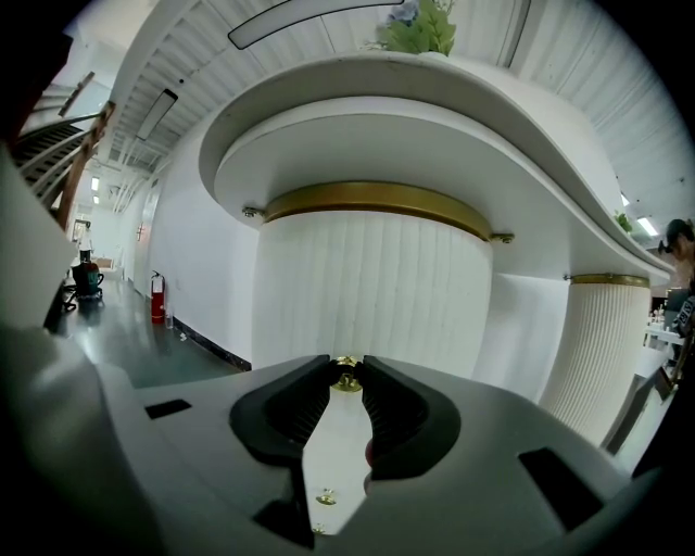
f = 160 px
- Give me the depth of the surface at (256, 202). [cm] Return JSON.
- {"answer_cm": 16.3}
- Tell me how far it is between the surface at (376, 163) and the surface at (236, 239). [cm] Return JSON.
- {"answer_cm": 100.5}
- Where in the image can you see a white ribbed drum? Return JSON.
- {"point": [369, 288]}
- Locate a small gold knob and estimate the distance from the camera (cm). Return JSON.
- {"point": [345, 380], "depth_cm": 10.0}
